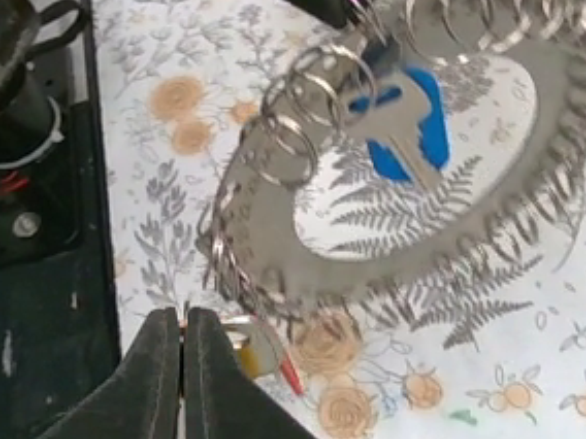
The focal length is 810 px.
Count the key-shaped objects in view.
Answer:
There is one key-shaped object.
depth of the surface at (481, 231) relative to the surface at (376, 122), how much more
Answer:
50 mm
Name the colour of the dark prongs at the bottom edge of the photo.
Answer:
The prongs are black.
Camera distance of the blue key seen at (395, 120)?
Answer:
218 mm
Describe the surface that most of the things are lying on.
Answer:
A white surface with a floral and leaf print
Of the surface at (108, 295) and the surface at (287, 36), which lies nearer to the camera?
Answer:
the surface at (108, 295)
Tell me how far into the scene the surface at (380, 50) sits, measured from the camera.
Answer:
207 mm
